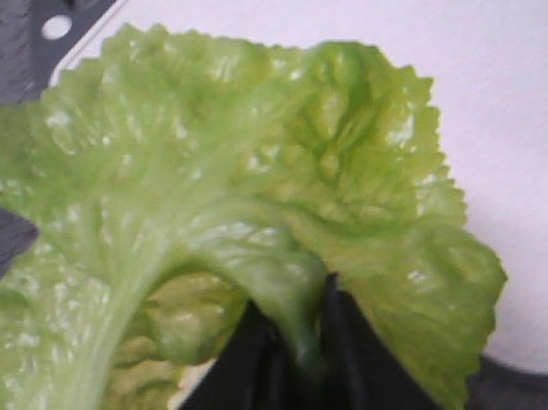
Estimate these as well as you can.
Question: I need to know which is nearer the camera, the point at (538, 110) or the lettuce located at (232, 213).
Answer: The lettuce located at (232, 213).

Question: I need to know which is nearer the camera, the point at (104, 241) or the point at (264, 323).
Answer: The point at (264, 323).

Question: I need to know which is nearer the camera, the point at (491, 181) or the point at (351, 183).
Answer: The point at (351, 183).

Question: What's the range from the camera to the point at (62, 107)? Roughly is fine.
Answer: 0.15 m.

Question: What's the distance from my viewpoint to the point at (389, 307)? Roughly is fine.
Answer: 0.13 m.

